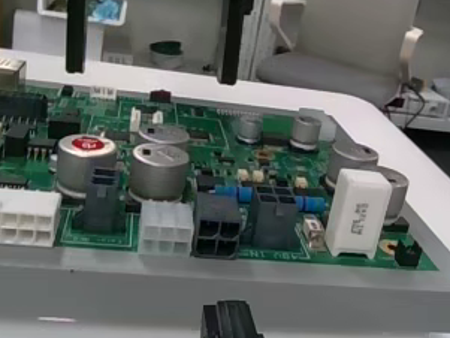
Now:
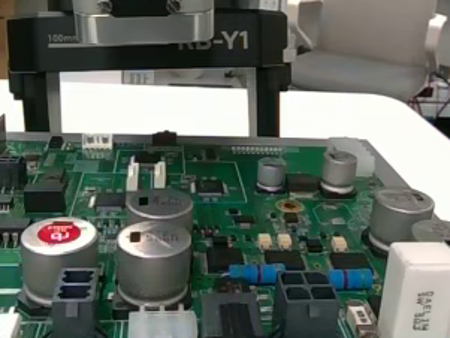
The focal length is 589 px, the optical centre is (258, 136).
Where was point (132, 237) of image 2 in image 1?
[144, 151]
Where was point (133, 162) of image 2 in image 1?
[135, 110]
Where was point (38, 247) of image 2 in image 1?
[73, 150]
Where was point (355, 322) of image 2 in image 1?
[308, 229]
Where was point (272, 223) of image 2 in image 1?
[249, 164]
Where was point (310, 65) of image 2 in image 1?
[287, 64]
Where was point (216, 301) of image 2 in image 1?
[206, 200]
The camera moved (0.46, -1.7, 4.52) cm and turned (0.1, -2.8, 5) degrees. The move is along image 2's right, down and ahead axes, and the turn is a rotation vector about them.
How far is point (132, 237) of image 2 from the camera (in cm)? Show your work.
Match in image 1: (144, 151)
Lens distortion: small
With the camera's turn undone = (144, 151) rotated by (-0.1, 2.8, -5) degrees = (175, 160)
Disparity in y = 160 − 237 = -77 px
Pixels from centre = 160 − 136 = 24 px
Depth = (focal length × move down − pixels from centre × move ahead) / disparity = (589 × (-1.7) − 24 × 4.52) / (-77) = (-1001.3 − 108.48) / (-77) = -1109.78 / (-77) = 14.4 cm
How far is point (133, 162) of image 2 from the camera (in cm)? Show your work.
Match in image 1: (135, 110)
Lens distortion: small
With the camera's turn undone = (135, 110) rotated by (-0.1, 2.8, -5) degrees = (163, 121)
Disparity in y = 121 − 162 = -41 px
Pixels from centre = 121 − 136 = -15 px
Depth = (focal length × move down − pixels from centre × move ahead) / disparity = (589 × (-1.7) − (-15) × 4.52) / (-41) = (-1001.3 − (-67.8)) / (-41) = -933.5 / (-41) = 22.8 cm
